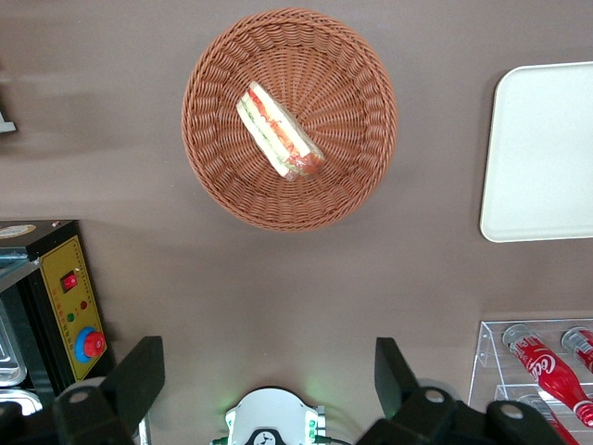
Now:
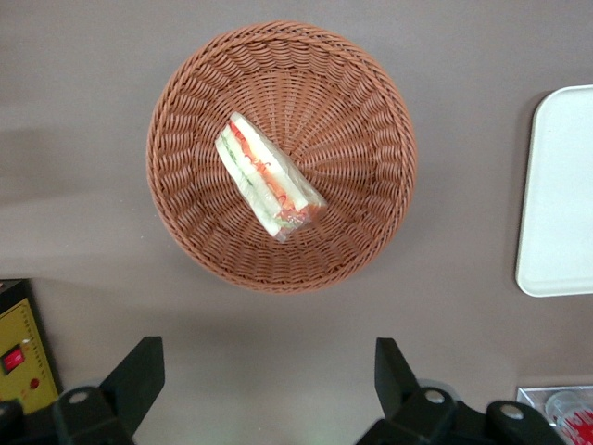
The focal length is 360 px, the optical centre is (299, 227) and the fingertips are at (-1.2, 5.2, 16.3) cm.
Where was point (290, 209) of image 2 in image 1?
[296, 156]
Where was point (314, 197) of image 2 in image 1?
[315, 150]
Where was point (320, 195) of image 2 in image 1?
[320, 150]
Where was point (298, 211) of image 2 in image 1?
[303, 157]
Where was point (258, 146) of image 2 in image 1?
[272, 107]
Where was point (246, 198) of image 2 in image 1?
[262, 149]
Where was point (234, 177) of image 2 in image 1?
[252, 133]
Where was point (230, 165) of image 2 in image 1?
[249, 123]
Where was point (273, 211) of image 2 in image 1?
[283, 157]
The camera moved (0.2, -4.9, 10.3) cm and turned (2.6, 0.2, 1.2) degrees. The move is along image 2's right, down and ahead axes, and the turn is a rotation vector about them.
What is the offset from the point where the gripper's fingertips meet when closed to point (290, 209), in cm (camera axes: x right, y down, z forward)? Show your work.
Match in image 1: (296, 156)
Lens distortion: small
Without the rotation = (296, 156) rotated by (-2.6, -0.2, -1.2) degrees = (293, 173)
Parallax in y = 173 - 209 = -36 px
Pixels from centre = 173 - 227 = -54 px
Depth = (focal length * move down - pixels from centre * move ahead) / parallax = (360 * (-4.9) - (-54) * 10.3) / (-36) = (-1764 - (-556.2)) / (-36) = -1207.8 / (-36) = 33.5 cm
Right of the camera = (x - centre x) * depth / focal length = (290 - 299) * 33.5 / 360 = -0.8 cm
Down from the camera = (y - centre y) * depth / focal length = (209 - 227) * 33.5 / 360 = -1.7 cm
Offset = (right, down, depth) - fingertips = (-0.8, -1.7, 33.5) - (-1.2, 5.2, 16.3) = (0.4, -6.9, 17.2) cm
Between the fingers? no
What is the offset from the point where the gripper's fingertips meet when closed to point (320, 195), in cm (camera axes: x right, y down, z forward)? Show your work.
Match in image 1: (320, 150)
Lens distortion: small
Without the rotation = (320, 150) rotated by (-2.6, -0.2, -1.2) degrees = (317, 167)
Parallax in y = 167 - 195 = -28 px
Pixels from centre = 167 - 227 = -60 px
Depth = (focal length * move down - pixels from centre * move ahead) / parallax = (360 * (-4.9) - (-60) * 10.3) / (-28) = (-1764 - (-618)) / (-28) = -1146 / (-28) = 40.9 cm
Right of the camera = (x - centre x) * depth / focal length = (320 - 299) * 40.9 / 360 = 2.4 cm
Down from the camera = (y - centre y) * depth / focal length = (195 - 227) * 40.9 / 360 = -3.6 cm
Offset = (right, down, depth) - fingertips = (2.4, -3.6, 40.9) - (-1.2, 5.2, 16.3) = (3.6, -8.8, 24.6) cm
Between the fingers? no
